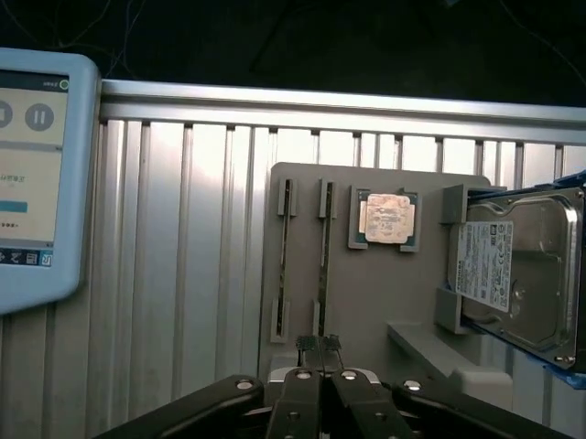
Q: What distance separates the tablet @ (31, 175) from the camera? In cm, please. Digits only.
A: 30.2
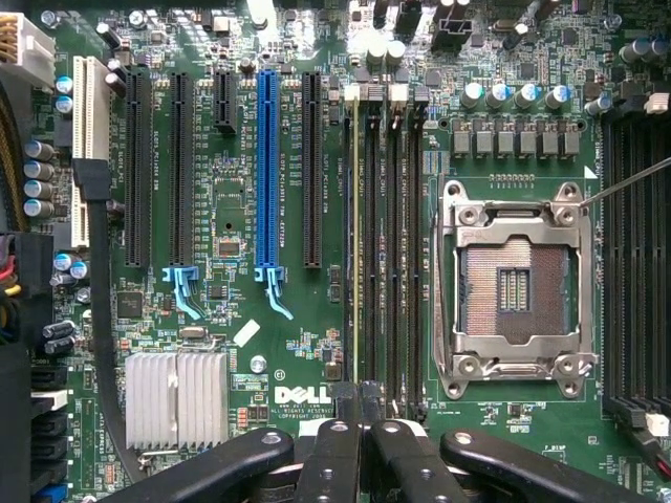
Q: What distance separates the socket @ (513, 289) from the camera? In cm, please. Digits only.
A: 19.6
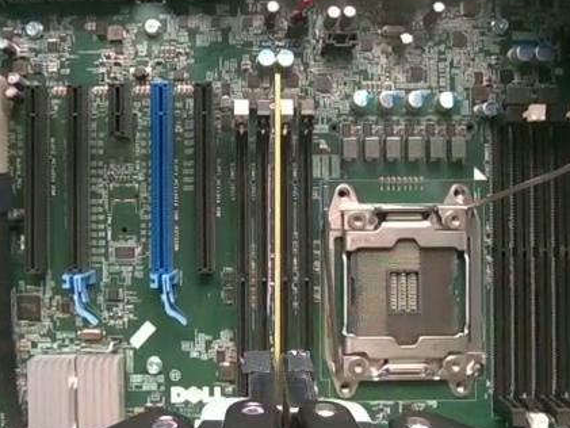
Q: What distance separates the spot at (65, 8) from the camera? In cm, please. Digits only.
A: 25.0
